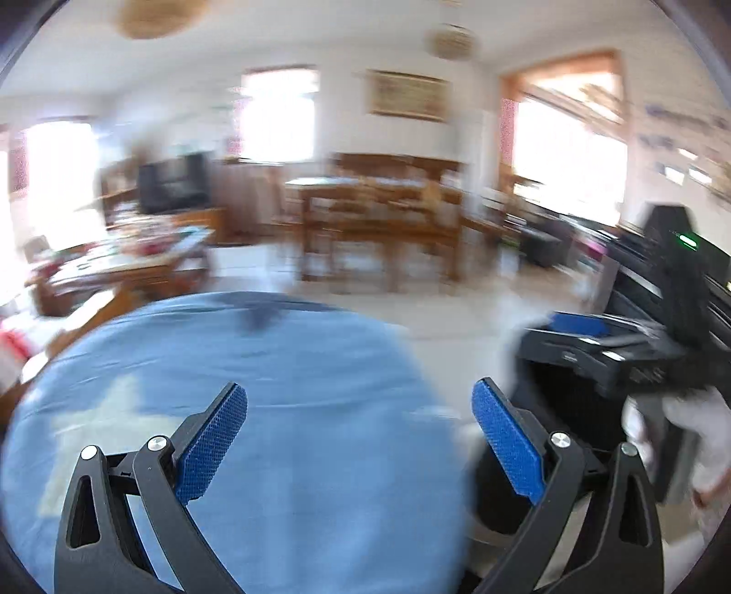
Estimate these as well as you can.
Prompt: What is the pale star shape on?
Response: The blue cloth

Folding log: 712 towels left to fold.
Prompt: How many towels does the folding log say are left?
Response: There are 712 towels left to fold.

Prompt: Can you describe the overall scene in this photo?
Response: A bright living and dining area is seen past the open jaws of a gripper, with a blue-covered surface in the foreground. Wooden furniture stands further back on a pale floor, and sunlight comes through several windows. Another dark gripper device is visible on the right, and much of the image is blurry.

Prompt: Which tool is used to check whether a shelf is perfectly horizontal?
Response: A spirit level

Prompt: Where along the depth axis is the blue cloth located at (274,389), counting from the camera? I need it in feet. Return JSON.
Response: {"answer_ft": 0.9}

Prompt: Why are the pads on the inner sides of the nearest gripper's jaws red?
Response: They aren't red; those pads are blue.

